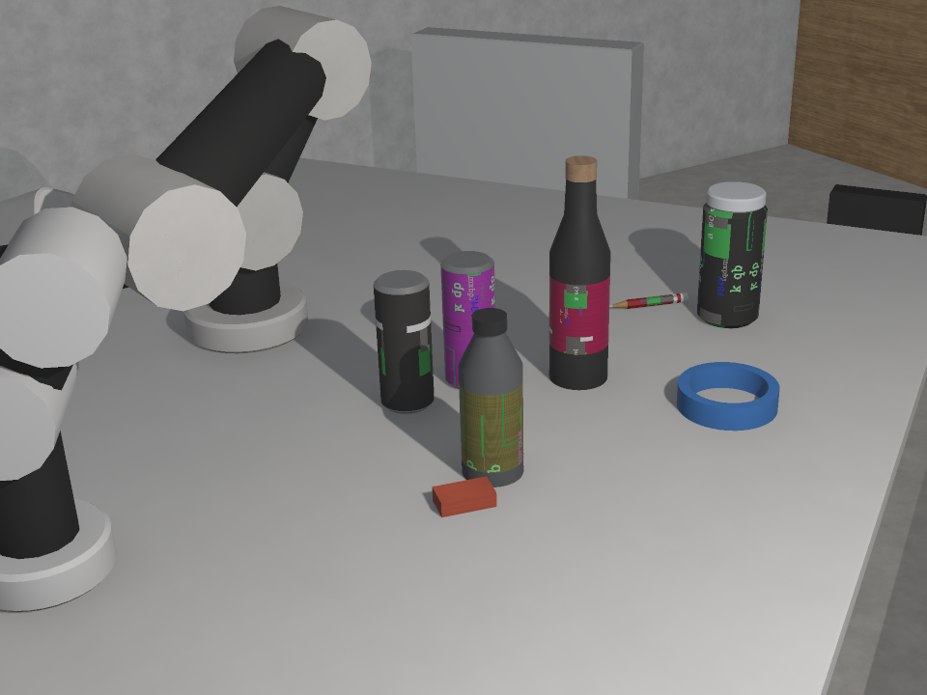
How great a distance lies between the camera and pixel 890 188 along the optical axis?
4509 millimetres

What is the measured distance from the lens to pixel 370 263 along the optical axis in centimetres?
156.9

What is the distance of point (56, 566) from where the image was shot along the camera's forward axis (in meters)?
0.939

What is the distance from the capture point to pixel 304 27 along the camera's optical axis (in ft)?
4.155

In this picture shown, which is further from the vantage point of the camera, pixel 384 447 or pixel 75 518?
pixel 384 447

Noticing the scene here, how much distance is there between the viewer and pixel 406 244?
5.326 feet

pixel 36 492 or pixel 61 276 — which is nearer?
pixel 61 276

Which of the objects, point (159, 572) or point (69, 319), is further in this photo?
point (159, 572)

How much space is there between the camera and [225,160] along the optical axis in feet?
3.521

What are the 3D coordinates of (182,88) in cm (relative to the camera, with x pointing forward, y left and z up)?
(363.6, 83.0, 76.5)

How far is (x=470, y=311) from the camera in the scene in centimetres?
120.8

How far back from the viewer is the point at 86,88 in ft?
11.455

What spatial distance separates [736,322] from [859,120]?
364.2cm

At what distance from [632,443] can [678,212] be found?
2.087 ft

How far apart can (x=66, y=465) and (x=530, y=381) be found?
0.490 metres

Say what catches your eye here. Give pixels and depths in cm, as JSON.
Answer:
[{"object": "block", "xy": [463, 496], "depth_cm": 104.7}, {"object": "can", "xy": [463, 299], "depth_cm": 120.3}]

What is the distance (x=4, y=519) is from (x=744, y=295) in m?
0.792

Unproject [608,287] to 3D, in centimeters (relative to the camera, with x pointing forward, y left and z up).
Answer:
(121.5, -14.3, 5.9)
